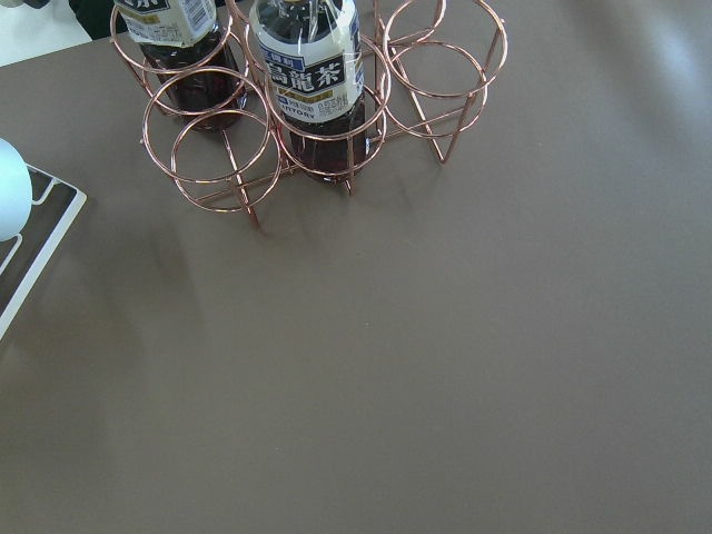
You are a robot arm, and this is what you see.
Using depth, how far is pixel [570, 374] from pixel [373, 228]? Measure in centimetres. 20.8 cm
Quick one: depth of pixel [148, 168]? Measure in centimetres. 47.4 cm
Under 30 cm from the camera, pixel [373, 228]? no
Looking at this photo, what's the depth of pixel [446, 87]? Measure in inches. 19.4 in
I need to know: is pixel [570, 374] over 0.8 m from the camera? no
